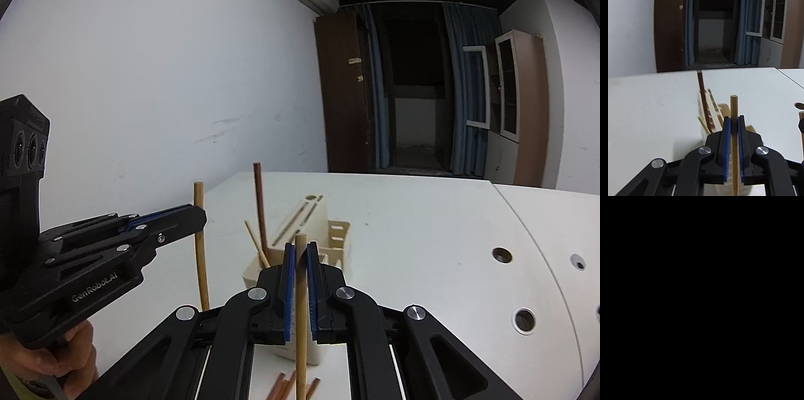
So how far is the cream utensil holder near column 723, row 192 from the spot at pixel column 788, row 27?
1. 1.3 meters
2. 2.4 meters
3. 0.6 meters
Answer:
2.
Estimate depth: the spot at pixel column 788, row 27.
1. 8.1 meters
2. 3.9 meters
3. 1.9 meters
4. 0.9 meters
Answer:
3.
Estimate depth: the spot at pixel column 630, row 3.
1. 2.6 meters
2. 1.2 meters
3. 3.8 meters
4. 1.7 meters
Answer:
2.
